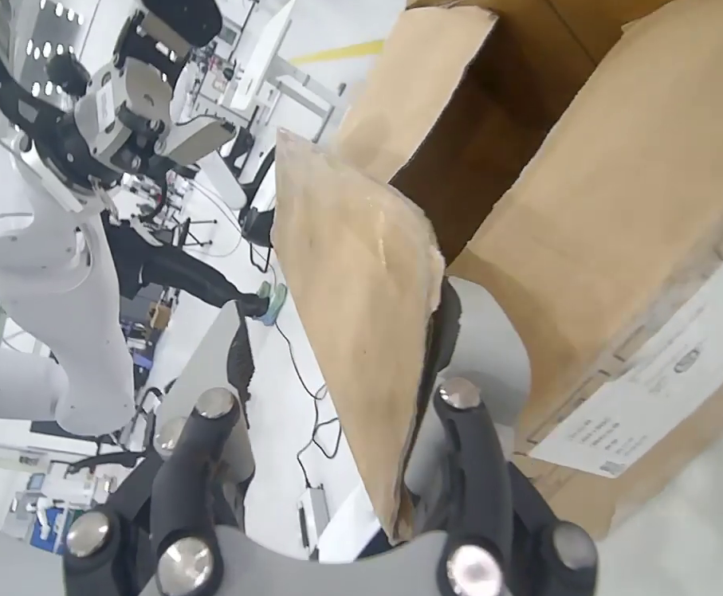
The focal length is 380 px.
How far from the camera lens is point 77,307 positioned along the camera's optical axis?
0.373 m

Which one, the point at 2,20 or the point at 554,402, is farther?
the point at 2,20

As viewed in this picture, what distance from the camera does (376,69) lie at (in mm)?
315

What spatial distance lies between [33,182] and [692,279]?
1.285ft

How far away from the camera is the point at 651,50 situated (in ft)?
0.450

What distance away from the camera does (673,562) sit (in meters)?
0.190

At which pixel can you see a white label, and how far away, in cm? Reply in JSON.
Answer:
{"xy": [705, 350], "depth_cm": 12.7}

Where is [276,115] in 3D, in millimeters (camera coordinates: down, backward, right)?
(-1939, -4049, -923)

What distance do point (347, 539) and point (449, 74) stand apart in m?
0.832

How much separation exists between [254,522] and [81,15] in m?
8.423

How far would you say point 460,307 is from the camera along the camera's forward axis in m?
0.101

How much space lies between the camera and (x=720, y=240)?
9.8 centimetres

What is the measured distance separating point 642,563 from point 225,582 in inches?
9.91

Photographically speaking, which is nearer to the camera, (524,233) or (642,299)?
(642,299)

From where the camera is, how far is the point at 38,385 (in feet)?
1.438

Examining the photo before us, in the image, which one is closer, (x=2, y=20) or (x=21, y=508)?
(x=2, y=20)

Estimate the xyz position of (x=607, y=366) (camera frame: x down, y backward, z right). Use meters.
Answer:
(0.021, -0.116, 0.074)

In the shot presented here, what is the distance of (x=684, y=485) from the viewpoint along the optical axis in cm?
19.9
